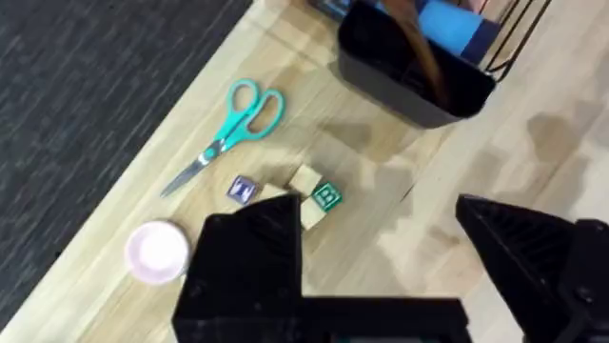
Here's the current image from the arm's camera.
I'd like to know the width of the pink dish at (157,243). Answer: About 8.3 cm across.
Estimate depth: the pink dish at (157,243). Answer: It's roughly 45.7 cm from the lens.
